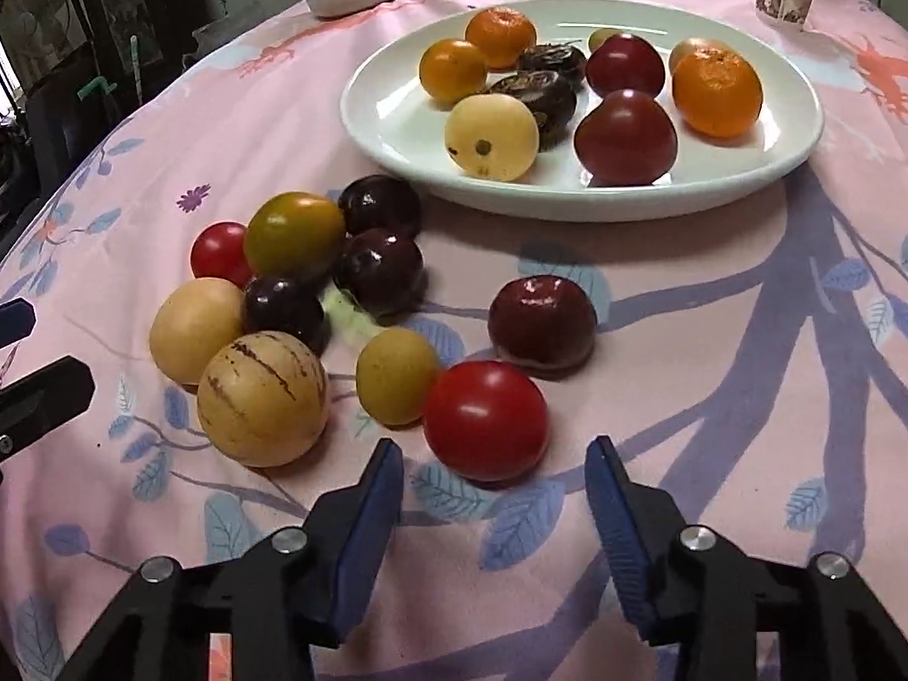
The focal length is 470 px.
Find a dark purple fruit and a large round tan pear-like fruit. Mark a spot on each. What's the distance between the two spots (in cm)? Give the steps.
Dark purple fruit: pixel (379, 269), depth ≈ 15.5 cm
Large round tan pear-like fruit: pixel (264, 387), depth ≈ 11.2 cm
Gap in the image plane ≈ 4.1 cm
Depth gap = 15.5 - 11.2 = 4.3 cm
Straight-line distance = √(gap in the image plane² + depth gap²) = √(4.1² + 4.3²) = 5.9 cm
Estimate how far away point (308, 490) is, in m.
0.128
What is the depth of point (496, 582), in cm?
10.9
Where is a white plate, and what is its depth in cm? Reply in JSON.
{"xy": [392, 120], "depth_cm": 23.3}
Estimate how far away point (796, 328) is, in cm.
14.1
